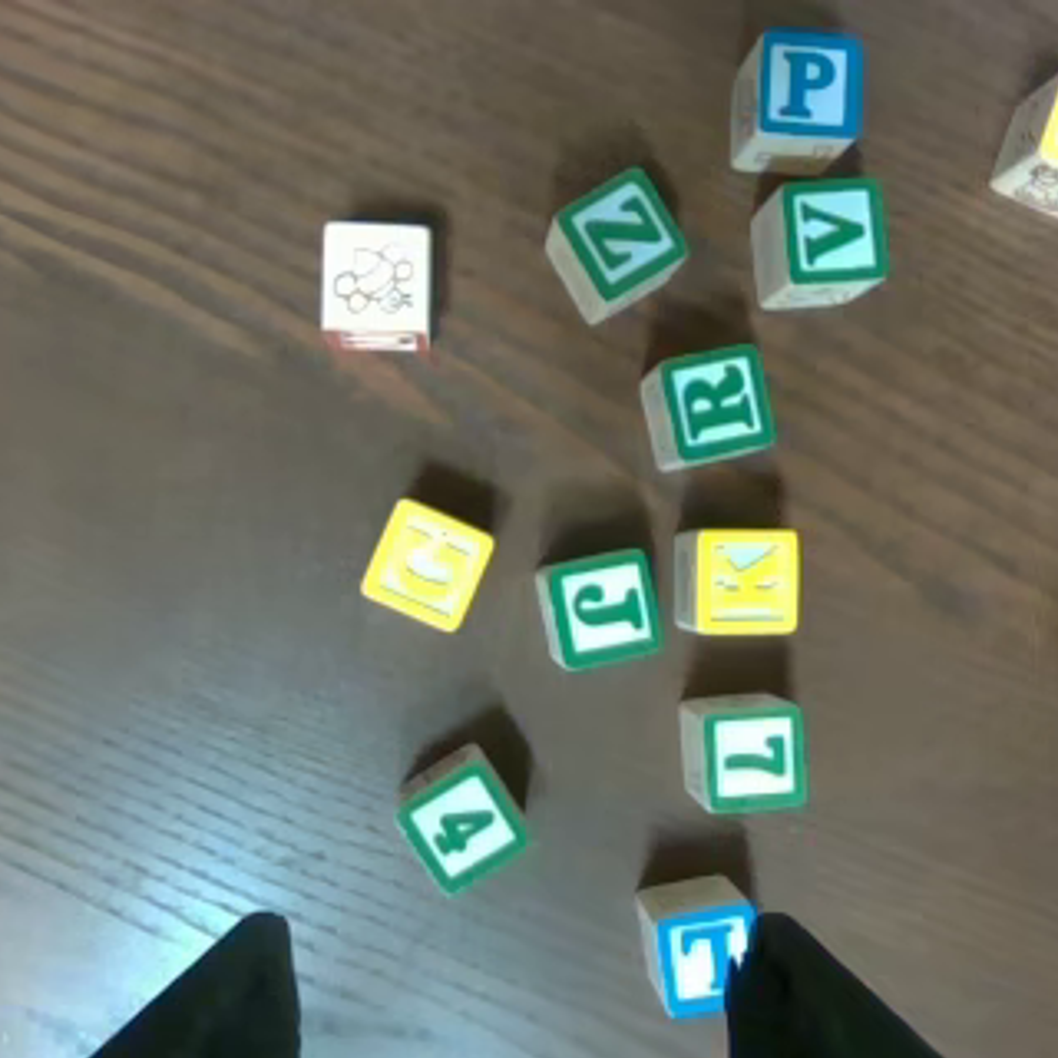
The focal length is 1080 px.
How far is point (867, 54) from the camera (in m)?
0.341
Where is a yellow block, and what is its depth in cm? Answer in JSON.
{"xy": [421, 573], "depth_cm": 30.6}
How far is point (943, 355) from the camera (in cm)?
34.6
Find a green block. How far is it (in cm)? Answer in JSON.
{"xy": [600, 600], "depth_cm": 31.0}
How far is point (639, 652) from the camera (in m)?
0.311
